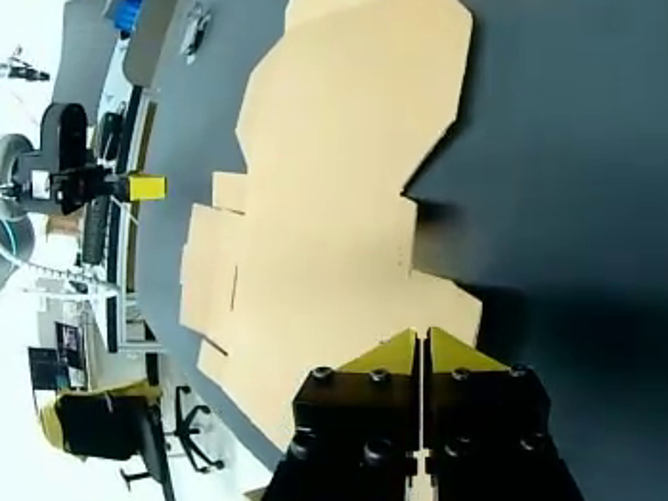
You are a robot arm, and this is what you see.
line length the surface at (244, 142) to the surface at (596, 111) = 320 mm
the surface at (244, 142) depth (from camera) = 381 mm
the surface at (119, 75) vs the surface at (628, 77) nearer camera = the surface at (628, 77)
the surface at (217, 205) camera distance = 400 mm
